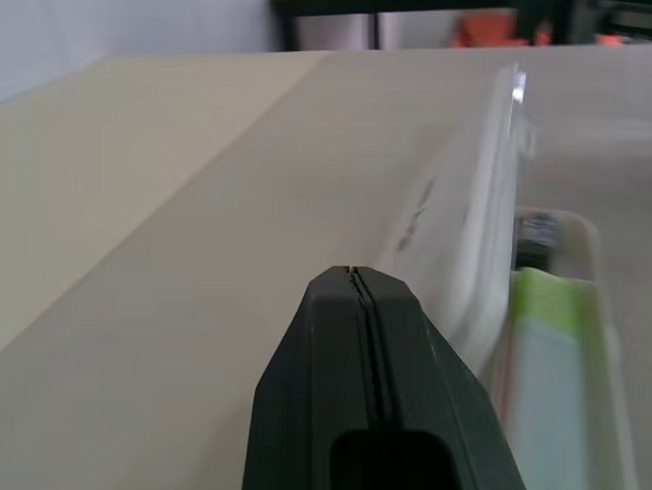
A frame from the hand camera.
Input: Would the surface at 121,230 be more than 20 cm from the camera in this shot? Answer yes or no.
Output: Yes.
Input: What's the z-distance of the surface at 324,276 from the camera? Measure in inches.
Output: The camera is 3.5 in from the surface at 324,276.
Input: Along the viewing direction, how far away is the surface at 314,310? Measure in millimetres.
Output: Roughly 73 mm.
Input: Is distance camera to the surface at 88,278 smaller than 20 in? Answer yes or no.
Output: Yes.
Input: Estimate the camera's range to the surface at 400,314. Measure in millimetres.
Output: I'd estimate 72 mm.
